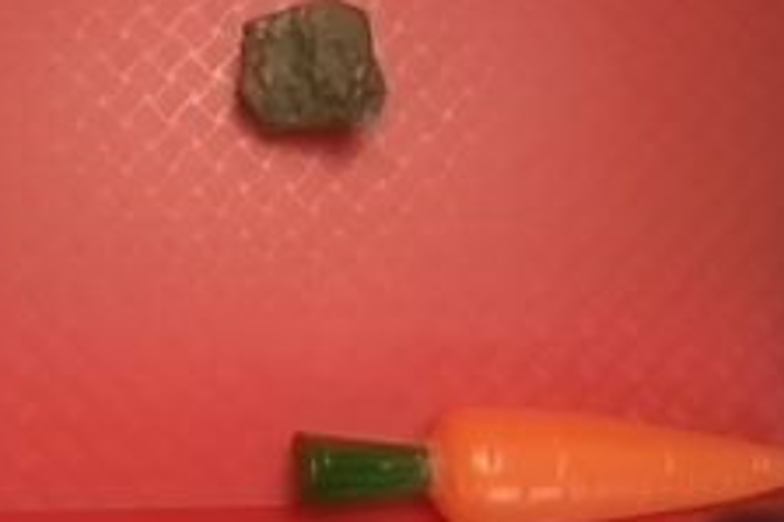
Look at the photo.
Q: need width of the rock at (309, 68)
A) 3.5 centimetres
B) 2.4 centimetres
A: A) 3.5 centimetres
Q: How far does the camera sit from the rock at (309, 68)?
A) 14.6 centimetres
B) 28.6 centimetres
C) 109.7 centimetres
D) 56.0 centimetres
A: B) 28.6 centimetres
